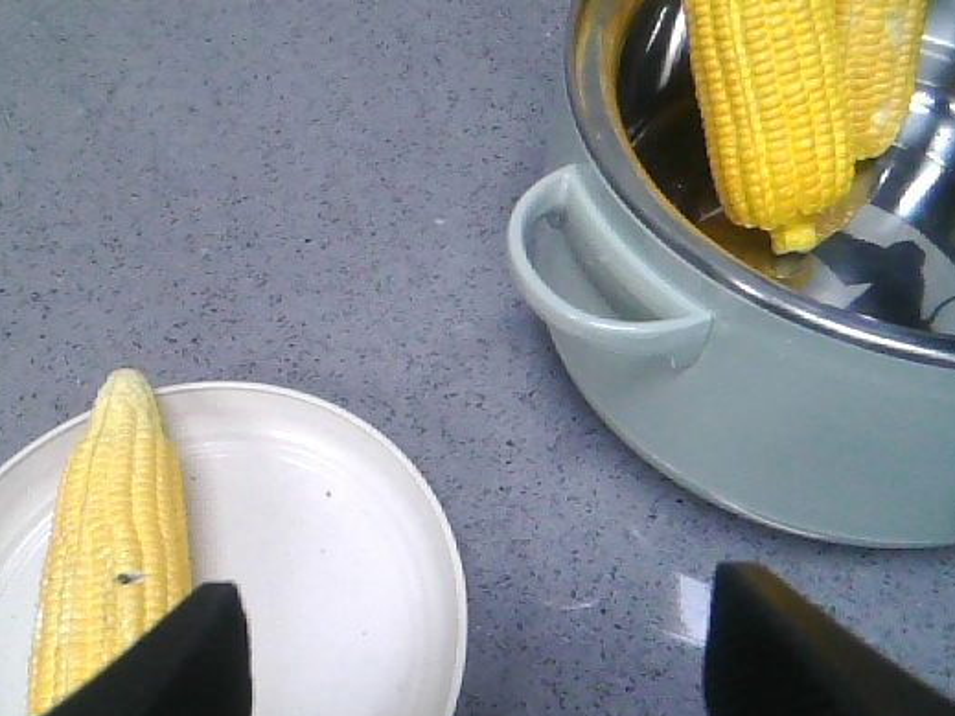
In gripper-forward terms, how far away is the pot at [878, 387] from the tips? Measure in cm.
approx. 13.4 cm
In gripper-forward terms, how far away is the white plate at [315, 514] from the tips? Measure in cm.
approx. 21.4 cm
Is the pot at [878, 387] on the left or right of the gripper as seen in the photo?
right
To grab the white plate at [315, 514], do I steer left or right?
left
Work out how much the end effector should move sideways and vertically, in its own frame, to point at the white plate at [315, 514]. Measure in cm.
left 5.9 cm; down 9.9 cm
